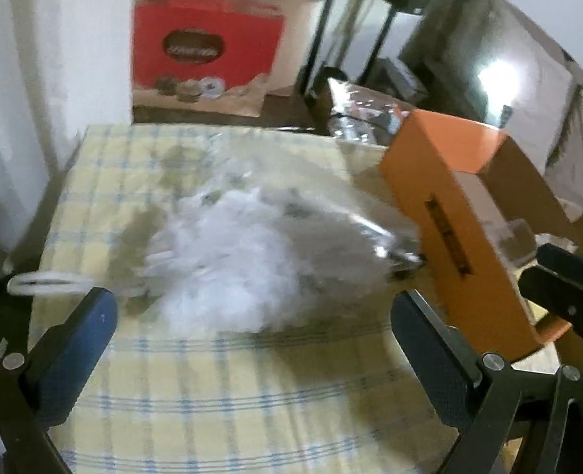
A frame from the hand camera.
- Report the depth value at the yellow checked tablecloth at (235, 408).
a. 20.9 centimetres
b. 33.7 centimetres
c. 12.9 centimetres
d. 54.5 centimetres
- a.
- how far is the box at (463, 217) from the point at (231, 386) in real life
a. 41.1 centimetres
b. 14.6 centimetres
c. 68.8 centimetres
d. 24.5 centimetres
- d.
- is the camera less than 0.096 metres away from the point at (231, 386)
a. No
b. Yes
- a.
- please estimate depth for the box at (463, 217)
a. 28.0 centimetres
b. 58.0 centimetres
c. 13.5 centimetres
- a.
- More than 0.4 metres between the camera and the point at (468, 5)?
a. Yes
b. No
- a.
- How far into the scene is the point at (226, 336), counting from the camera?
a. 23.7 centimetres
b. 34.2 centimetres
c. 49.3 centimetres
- a.
